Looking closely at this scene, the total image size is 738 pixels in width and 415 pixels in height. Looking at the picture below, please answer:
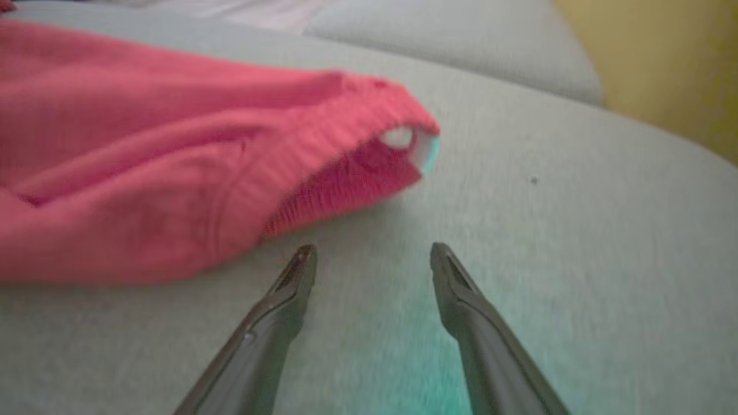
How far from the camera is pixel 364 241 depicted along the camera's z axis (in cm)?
14.2

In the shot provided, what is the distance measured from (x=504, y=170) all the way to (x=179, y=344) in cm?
20.0

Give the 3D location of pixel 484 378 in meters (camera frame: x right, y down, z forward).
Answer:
(0.026, 0.033, 0.062)

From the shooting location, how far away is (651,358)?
0.403 ft

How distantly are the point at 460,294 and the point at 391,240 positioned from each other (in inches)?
2.60

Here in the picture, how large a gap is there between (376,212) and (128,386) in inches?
4.88

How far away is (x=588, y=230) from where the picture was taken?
0.164 m

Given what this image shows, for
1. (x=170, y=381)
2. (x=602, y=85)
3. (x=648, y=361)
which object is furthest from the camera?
(x=602, y=85)

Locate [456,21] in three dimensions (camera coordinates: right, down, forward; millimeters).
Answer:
(164, -395, 525)

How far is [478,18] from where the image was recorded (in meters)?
0.559

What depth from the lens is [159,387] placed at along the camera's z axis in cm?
9.9

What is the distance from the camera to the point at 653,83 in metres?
0.405

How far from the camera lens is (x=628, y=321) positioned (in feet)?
0.433

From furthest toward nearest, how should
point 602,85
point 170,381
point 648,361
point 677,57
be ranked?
point 602,85 > point 677,57 > point 648,361 > point 170,381

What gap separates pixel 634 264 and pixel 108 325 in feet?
0.839

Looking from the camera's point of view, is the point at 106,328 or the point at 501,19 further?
the point at 501,19

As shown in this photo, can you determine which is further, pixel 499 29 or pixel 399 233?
pixel 499 29

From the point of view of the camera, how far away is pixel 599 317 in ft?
0.431

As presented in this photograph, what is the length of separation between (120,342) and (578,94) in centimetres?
60.8

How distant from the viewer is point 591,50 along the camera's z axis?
617 mm

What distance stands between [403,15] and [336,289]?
0.591 metres

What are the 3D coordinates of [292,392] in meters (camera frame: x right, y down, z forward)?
(-0.028, 0.059, 0.102)
